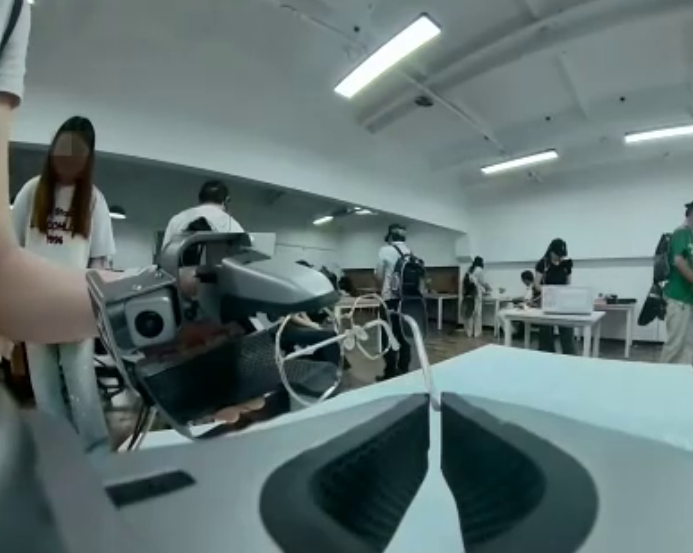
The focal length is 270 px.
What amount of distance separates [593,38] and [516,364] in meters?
3.257

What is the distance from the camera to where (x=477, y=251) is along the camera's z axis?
532.6 cm

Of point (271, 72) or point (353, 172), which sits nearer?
point (271, 72)

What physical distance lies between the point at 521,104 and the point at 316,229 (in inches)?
195.55

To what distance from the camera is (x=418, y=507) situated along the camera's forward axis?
30.3cm

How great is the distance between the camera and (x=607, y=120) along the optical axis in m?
2.146

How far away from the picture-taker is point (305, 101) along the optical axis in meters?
3.497

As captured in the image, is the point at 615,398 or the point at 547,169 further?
the point at 547,169

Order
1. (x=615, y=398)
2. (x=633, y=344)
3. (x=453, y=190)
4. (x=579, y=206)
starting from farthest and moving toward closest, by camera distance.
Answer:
(x=453, y=190)
(x=579, y=206)
(x=633, y=344)
(x=615, y=398)

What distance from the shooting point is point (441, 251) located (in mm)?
5724

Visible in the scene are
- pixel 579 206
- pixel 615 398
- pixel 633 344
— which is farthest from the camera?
pixel 579 206

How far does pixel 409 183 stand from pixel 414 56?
2.342m

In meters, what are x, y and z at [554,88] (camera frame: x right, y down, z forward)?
(2.454, -2.442, 2.286)

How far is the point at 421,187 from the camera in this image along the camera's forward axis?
4886mm

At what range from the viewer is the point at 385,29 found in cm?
229.3

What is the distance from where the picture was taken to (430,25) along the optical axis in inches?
56.04

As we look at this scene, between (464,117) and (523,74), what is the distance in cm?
93.7

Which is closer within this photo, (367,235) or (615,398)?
(615,398)

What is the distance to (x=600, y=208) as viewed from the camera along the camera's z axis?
9.884ft

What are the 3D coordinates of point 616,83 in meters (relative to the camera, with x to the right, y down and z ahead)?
(3.001, -2.368, 1.688)

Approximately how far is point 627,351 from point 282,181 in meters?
5.175

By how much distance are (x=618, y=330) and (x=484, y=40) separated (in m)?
4.544

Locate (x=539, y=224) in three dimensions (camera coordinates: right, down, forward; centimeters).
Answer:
(347.4, -95.9, 403.3)
